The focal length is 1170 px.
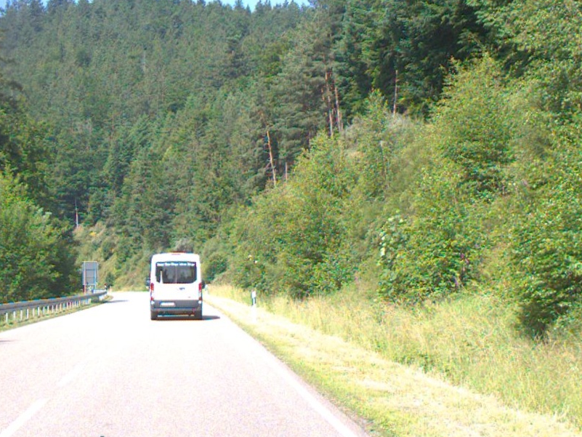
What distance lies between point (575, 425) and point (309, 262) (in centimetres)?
3721

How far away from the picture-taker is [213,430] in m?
12.1

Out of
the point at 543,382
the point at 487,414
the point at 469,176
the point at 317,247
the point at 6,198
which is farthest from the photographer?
the point at 6,198

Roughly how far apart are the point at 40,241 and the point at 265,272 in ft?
54.9

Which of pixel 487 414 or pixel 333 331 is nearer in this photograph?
pixel 487 414

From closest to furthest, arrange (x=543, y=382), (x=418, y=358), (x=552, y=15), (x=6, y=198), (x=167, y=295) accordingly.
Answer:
1. (x=543, y=382)
2. (x=418, y=358)
3. (x=552, y=15)
4. (x=167, y=295)
5. (x=6, y=198)

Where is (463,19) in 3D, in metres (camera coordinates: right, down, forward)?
(8.33, -9.19, 58.61)

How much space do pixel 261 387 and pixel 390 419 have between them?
4.02 m

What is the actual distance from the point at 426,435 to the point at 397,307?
1643 cm

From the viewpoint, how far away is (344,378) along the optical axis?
1860 cm

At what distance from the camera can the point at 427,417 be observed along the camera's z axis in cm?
1365

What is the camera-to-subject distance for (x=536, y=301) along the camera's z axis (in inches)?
764

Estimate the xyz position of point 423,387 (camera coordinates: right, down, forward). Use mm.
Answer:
(1887, 2309, 16953)

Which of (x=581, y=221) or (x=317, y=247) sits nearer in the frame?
(x=581, y=221)

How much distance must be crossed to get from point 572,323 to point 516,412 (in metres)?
5.53

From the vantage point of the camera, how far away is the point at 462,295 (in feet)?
88.5

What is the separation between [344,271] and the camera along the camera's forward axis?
4751 centimetres

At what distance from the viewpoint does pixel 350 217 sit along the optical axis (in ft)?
167

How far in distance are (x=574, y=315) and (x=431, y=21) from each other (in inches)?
1691

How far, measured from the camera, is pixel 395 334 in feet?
79.0

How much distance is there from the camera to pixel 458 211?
2886 centimetres

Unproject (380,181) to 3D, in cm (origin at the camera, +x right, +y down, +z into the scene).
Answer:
(385, -151, 5146)
